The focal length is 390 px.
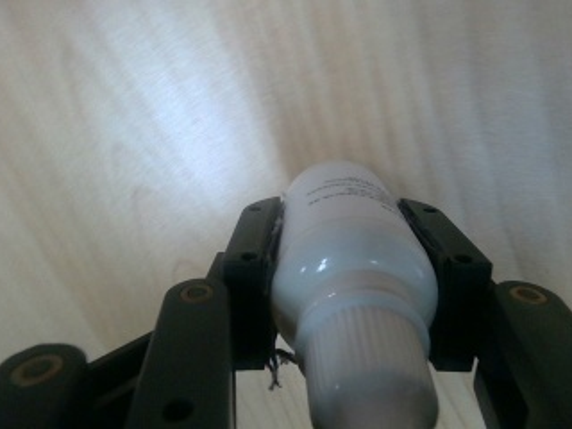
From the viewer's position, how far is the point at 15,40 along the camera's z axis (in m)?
0.112

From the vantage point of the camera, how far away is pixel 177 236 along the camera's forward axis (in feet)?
0.436

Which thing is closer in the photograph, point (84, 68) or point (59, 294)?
point (84, 68)

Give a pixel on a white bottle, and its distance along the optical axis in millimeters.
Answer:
[351, 260], 70 millimeters

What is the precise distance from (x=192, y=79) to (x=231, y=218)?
45 mm

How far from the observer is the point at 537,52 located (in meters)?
0.105

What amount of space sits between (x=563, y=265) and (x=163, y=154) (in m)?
0.138

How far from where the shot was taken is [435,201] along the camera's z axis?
123 mm

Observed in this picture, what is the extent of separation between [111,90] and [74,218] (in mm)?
46

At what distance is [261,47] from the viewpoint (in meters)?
0.109

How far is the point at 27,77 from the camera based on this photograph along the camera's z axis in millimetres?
116

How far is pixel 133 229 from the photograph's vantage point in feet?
0.436

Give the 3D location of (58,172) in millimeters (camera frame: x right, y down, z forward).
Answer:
(-73, -14, 127)

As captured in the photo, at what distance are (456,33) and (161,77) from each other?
8.4cm

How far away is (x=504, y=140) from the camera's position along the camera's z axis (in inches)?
4.51

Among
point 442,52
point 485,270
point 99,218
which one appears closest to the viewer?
point 485,270

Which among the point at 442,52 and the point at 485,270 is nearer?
the point at 485,270

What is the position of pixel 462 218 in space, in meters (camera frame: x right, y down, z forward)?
(0.058, 0.001, 0.125)
